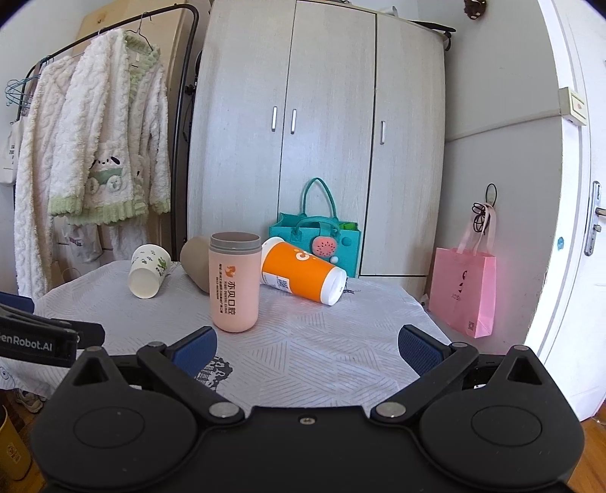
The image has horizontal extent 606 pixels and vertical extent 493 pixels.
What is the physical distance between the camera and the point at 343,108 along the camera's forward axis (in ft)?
3.187

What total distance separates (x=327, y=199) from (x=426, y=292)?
0.634 m

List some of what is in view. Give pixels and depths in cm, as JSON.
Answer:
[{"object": "tan cup", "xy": [195, 262], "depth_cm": 41.9}, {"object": "wardrobe", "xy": [322, 133], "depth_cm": 99.1}, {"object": "orange cup", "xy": [301, 271], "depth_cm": 42.9}, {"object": "teal bag", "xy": [318, 243], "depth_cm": 87.7}, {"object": "pink cup", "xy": [235, 283], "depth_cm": 30.2}, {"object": "pink bag", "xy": [464, 296], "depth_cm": 83.4}]

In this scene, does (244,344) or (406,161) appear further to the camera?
(406,161)

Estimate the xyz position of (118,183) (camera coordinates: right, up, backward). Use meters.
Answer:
(-0.544, 0.234, -0.663)

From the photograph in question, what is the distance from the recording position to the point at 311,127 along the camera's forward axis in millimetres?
980

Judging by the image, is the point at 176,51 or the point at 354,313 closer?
the point at 354,313

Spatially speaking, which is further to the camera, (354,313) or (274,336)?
(354,313)

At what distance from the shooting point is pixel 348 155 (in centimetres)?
102.7

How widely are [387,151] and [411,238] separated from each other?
0.387 metres

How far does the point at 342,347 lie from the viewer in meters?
0.321

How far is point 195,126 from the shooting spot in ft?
3.011

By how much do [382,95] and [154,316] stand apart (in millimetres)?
1111

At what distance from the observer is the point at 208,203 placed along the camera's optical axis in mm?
1010

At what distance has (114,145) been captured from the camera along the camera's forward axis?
2.036ft

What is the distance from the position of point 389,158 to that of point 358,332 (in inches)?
35.43

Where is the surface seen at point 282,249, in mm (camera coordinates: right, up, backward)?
(-37, 23, -454)

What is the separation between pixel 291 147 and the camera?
0.993 meters
